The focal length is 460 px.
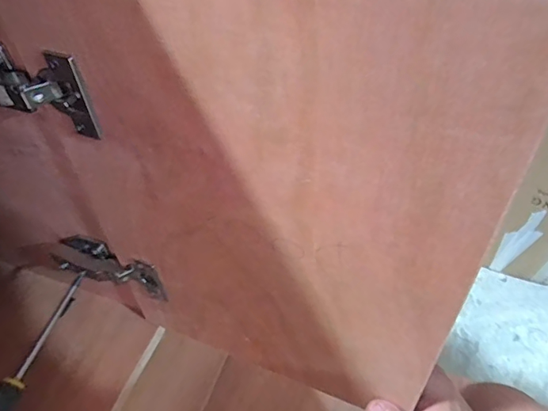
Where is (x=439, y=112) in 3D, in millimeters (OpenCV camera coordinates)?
(68, -38, 184)

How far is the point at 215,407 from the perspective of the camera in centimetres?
85.7

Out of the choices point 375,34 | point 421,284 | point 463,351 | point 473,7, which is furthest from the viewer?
point 463,351

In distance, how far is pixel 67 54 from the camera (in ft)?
0.839

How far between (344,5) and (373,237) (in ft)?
0.443

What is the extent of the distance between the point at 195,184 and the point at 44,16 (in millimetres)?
128

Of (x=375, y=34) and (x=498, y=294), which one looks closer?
(x=375, y=34)

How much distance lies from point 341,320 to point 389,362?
0.053 meters

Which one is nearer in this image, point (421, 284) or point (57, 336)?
point (421, 284)

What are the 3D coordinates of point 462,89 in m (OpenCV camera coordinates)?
(0.073, -0.045, 0.173)

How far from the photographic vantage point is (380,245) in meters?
0.262

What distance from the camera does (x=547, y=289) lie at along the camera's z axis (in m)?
1.123

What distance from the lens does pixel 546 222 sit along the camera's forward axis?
3.209 feet

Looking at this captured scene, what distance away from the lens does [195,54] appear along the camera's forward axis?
0.711 ft

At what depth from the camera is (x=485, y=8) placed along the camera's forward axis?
0.147m

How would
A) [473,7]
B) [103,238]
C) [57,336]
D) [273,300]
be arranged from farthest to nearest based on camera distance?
[57,336] → [103,238] → [273,300] → [473,7]

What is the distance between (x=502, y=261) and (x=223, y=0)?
1120 millimetres

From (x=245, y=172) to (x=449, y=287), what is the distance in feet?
0.438

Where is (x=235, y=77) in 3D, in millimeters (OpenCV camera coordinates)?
(-19, -62, 216)

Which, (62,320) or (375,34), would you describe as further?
(62,320)

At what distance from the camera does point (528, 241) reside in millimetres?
1038

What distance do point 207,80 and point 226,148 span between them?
0.045 m

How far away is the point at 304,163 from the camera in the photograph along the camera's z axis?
240 millimetres
